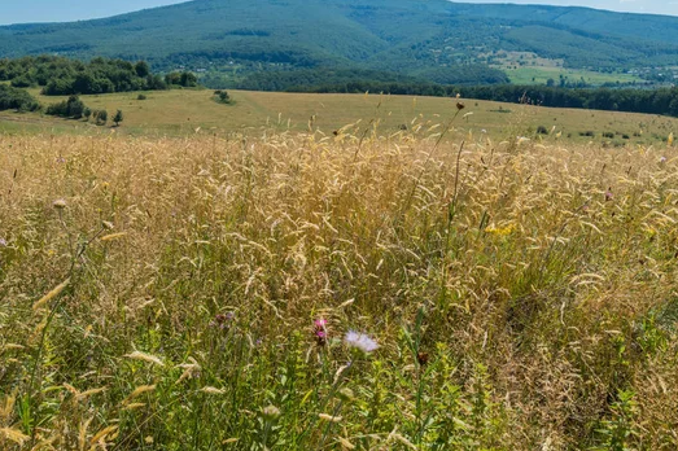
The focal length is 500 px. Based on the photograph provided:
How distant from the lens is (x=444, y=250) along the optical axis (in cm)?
340

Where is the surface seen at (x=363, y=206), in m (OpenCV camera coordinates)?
(0.20, -0.15, 4.03)

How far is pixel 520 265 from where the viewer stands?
336cm

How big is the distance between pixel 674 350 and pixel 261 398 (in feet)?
6.68

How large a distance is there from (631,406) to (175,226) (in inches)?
118

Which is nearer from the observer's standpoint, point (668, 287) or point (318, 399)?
point (318, 399)

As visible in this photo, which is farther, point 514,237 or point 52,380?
point 514,237

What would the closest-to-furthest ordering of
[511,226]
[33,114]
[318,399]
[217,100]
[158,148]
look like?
[318,399] < [511,226] < [158,148] < [33,114] < [217,100]

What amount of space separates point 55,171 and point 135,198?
2.03 metres

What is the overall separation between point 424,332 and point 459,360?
0.94ft

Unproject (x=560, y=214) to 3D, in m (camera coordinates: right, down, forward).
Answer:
(1.80, -0.09, 4.07)

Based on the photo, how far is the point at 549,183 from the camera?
4689 mm

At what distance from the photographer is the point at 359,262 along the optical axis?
11.7 feet

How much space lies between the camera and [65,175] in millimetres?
6021

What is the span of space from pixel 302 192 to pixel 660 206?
3195mm

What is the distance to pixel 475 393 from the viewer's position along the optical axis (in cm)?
219

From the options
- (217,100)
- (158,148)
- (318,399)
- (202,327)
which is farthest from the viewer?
(217,100)

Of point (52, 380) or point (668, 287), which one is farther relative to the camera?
point (668, 287)

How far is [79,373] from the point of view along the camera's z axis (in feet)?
8.37

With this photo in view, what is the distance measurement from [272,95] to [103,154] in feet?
237

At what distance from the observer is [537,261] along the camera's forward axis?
3.53m

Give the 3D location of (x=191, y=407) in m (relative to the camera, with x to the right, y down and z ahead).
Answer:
(-0.59, 0.73, 2.05)

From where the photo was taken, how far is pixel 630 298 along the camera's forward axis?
3.00m
